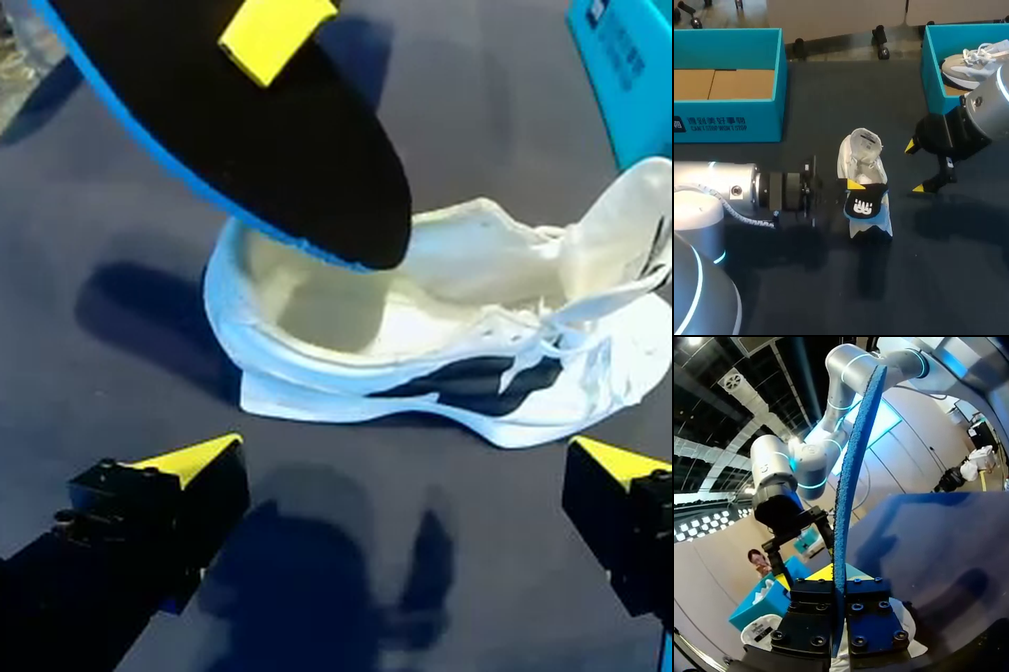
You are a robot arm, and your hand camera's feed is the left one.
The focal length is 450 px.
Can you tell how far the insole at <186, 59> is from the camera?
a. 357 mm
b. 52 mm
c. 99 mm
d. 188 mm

c

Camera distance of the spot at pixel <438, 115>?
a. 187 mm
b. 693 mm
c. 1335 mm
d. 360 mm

d

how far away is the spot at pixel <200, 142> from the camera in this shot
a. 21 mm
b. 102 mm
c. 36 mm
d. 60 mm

b

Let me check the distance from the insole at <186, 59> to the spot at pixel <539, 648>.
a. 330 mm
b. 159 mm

a

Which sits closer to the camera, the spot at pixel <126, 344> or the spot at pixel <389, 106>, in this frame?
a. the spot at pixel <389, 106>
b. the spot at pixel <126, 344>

b

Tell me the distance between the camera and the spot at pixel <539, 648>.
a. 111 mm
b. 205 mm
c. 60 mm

b

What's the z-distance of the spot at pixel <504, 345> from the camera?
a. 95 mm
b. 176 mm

b

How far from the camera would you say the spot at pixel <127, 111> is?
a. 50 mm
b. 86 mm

b

